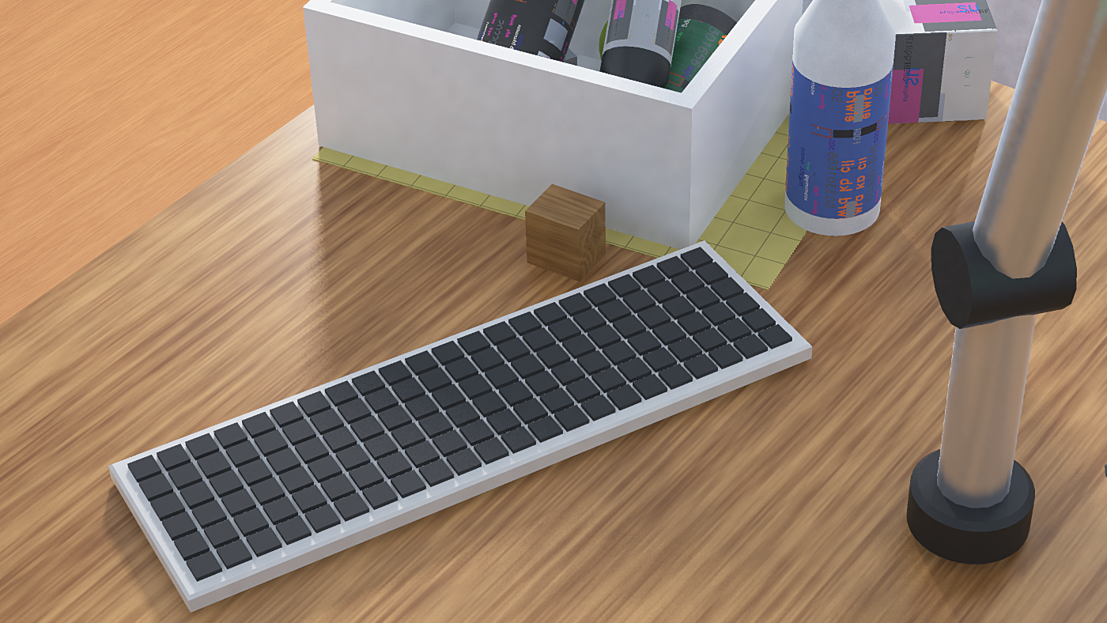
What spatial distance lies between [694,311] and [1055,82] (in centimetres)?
44.4

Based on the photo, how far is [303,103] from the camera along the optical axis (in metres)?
3.095

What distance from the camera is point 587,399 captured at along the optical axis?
4.531 feet

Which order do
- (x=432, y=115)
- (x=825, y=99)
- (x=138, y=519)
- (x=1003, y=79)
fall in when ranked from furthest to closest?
(x=1003, y=79) → (x=432, y=115) → (x=825, y=99) → (x=138, y=519)

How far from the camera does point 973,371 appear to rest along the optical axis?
1.209 meters

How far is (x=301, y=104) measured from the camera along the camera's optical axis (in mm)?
3093

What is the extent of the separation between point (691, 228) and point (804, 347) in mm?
138

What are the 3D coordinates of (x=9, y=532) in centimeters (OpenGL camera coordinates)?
(-32.9, -13.4, -132.4)

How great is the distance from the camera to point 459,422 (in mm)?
1364

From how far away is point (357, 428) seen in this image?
1.362m

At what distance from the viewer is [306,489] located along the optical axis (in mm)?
1321

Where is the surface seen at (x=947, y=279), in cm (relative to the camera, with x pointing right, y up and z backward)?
(21.3, 1.7, -118.4)

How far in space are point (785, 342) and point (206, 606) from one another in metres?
0.409

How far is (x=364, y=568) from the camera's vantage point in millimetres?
1294

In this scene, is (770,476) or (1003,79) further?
(1003,79)

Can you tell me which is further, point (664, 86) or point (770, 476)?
point (664, 86)

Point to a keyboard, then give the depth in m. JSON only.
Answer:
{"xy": [449, 421], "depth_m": 1.369}

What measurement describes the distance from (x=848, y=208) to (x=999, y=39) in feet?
2.140
